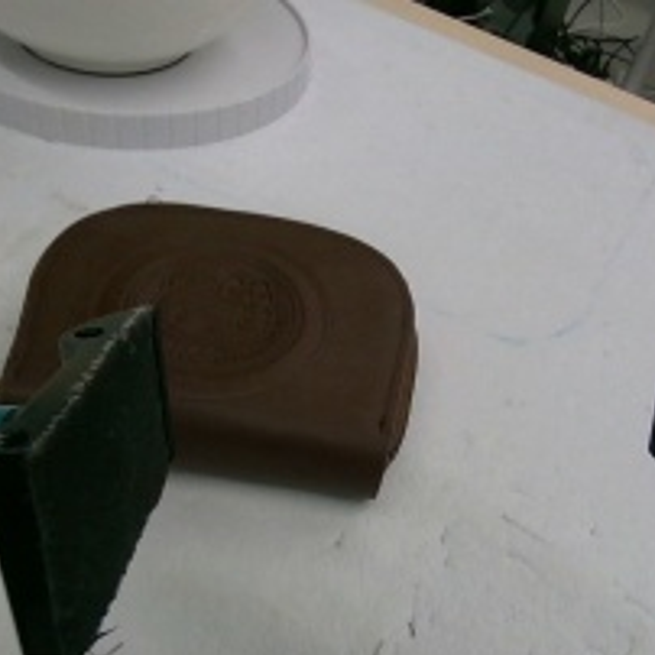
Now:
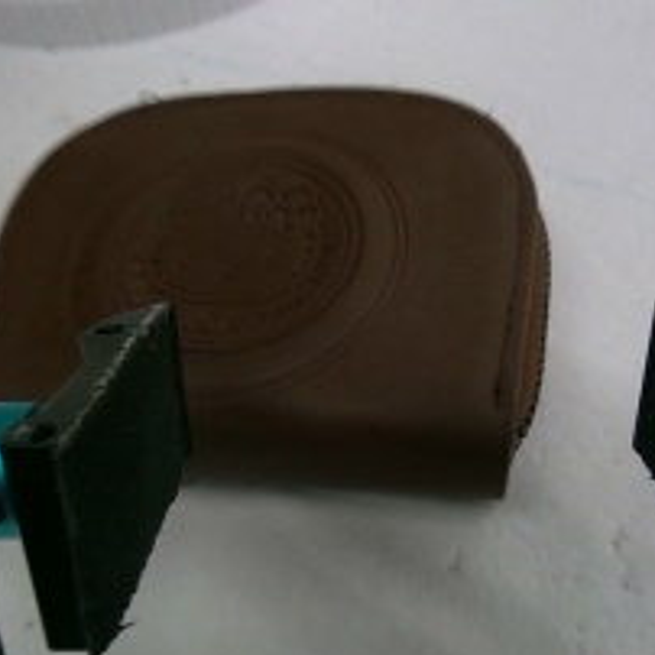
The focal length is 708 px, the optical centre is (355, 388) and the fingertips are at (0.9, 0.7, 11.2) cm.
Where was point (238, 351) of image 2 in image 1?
[213, 377]
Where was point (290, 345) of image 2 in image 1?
[250, 378]
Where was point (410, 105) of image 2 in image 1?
[337, 241]
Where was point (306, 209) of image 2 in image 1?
[265, 295]
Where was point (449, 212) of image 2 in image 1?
[359, 312]
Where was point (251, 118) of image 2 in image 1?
[229, 228]
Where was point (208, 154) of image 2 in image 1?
[197, 246]
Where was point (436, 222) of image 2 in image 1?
[350, 317]
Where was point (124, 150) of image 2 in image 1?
[134, 232]
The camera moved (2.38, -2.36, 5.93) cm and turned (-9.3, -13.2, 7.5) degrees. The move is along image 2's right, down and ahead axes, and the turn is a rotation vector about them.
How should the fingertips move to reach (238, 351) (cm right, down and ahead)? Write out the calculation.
In image 1: (213, 377)
Lens distortion: small
With the camera's turn undone = (213, 377) rotated by (9.3, 13.2, -7.5) degrees = (369, 270)
Parallax in x = 369 - 238 = 131 px
Pixels from centre = 369 - 355 = 14 px
Depth = (focal length · move right - pixels from centre · move ahead) / parallax = (708 · 2.38 - 14 · 5.93) / 131 = (1685.04 - 83.02) / 131 = 1602.02 / 131 = 12.2 cm
Right of the camera = (x - centre x) · depth / focal length = (238 - 355) · 12.2 / 708 = -2.0 cm
Down from the camera = (y - centre y) · depth / focal length = (351 - 388) · 12.2 / 708 = -0.6 cm
From the fingertips = (right, down, depth) - fingertips = (-2.0, -0.6, 12.2) - (0.9, 0.7, 11.2) = (-2.9, -1.3, 1.0) cm
Would the fingertips close on that exact spot? maybe
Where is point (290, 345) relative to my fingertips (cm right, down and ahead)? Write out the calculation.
In image 1: (250, 378)
Lens distortion: small
With the camera's turn undone = (250, 378) rotated by (9.3, 13.2, -7.5) degrees = (406, 265)
Parallax in x = 406 - 290 = 116 px
Pixels from centre = 406 - 355 = 51 px
Depth = (focal length · move right - pixels from centre · move ahead) / parallax = (708 · 2.38 - 51 · 5.93) / 116 = (1685.04 - 302.43) / 116 = 1382.61 / 116 = 11.9 cm
Right of the camera = (x - centre x) · depth / focal length = (290 - 355) · 11.9 / 708 = -1.1 cm
Down from the camera = (y - centre y) · depth / focal length = (345 - 388) · 11.9 / 708 = -0.7 cm
From the fingertips = (right, down, depth) - fingertips = (-1.1, -0.7, 11.9) - (0.9, 0.7, 11.2) = (-2.0, -1.4, 0.7) cm
Would the fingertips close on that exact spot? maybe
